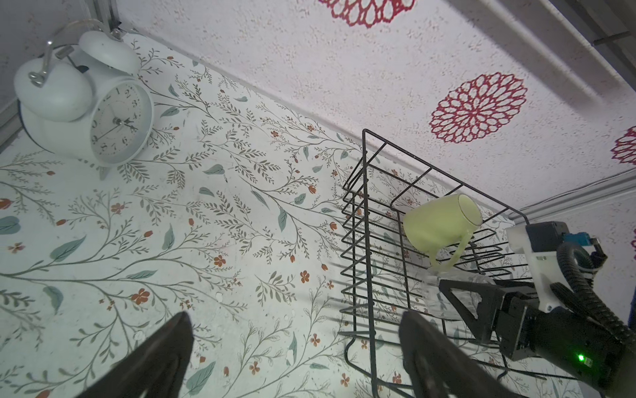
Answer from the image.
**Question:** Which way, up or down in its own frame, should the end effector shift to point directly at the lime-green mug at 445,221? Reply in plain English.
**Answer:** To aim directly at the lime-green mug at 445,221, the end effector must shift, in its own frame, down.

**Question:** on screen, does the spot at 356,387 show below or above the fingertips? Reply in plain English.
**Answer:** In the picture, the spot at 356,387 is below the fingertips.

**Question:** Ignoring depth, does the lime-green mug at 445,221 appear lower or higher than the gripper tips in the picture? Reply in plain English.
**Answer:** The lime-green mug at 445,221 is higher in the picture.

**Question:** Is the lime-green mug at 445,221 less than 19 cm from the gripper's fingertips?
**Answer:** No.

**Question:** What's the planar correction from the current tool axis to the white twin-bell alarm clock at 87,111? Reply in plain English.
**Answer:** The sideways and vertical offset from the gripper's axis to the white twin-bell alarm clock at 87,111 is 20 cm left and 6 cm up.

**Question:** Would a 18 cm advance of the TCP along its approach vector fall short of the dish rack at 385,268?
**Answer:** Yes.

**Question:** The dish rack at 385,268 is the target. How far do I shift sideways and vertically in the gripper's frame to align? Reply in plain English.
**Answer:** To center the dish rack at 385,268 on the tool axis, the gripper moves 14 cm right and 19 cm down.

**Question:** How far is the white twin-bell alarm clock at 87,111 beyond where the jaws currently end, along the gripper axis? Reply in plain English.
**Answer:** The fingertips would draw level with the white twin-bell alarm clock at 87,111 after a forward move of 15 cm.

